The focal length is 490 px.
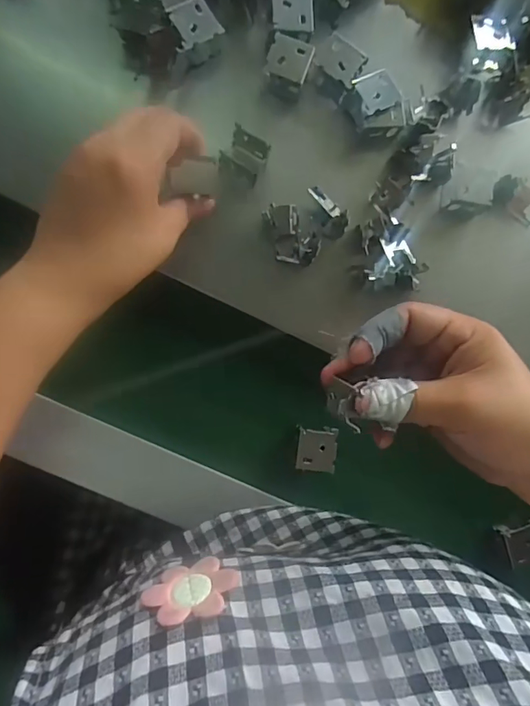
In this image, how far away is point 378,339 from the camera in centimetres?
24.7

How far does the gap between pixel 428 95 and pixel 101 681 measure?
0.42 meters

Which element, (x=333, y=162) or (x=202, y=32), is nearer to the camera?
(x=202, y=32)

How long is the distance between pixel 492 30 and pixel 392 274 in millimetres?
205

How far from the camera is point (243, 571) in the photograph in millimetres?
232

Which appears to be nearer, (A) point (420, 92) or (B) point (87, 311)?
(B) point (87, 311)

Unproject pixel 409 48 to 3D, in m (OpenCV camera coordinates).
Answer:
(0.114, -0.241, 0.386)

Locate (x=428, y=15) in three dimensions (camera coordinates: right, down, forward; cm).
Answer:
(13.0, -26.8, 38.8)

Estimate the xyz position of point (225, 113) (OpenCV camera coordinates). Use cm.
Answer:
(-2.9, -17.9, 36.6)

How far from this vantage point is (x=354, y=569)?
0.761ft

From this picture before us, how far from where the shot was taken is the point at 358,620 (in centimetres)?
20.8

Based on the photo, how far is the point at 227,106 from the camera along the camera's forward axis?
36.6cm

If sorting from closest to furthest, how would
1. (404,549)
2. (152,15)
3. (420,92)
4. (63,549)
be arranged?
(404,549), (152,15), (420,92), (63,549)

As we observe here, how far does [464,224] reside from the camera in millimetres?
385

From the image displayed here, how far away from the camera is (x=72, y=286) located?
244 millimetres

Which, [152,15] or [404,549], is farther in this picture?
[152,15]

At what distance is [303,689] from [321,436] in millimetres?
197

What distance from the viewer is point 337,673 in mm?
191

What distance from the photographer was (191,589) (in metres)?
0.22

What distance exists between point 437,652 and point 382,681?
2.5 centimetres

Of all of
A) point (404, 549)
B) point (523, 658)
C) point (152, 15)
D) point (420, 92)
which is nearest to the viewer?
point (523, 658)

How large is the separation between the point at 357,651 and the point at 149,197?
9.14 inches

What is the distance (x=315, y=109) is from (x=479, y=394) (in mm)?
255
